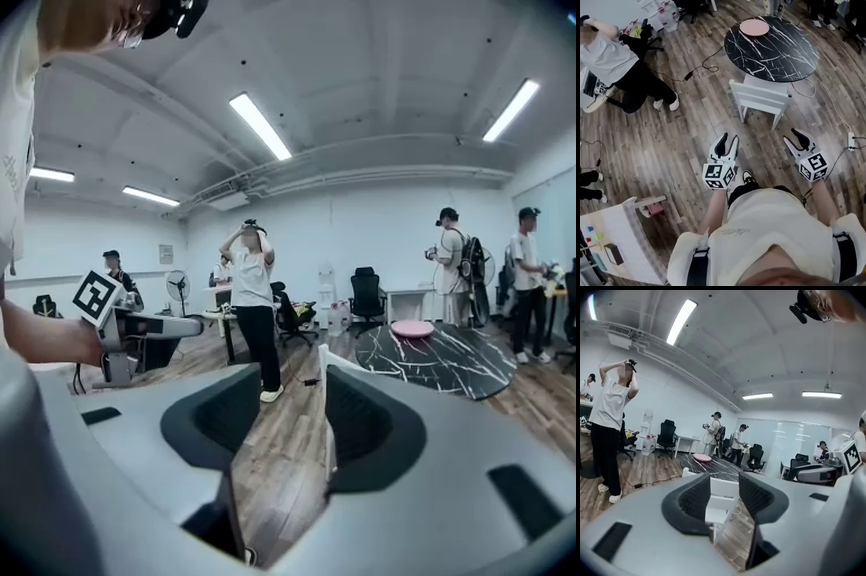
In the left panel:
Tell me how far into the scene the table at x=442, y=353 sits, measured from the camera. about 56.1 cm
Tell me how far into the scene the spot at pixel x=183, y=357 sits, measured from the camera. about 222.1 cm
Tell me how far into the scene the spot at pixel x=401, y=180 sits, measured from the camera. about 253.2 cm
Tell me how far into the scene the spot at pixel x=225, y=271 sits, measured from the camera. about 378.2 cm
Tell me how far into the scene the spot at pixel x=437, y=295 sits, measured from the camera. about 247.0 cm
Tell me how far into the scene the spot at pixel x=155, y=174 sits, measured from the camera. about 266.6 cm
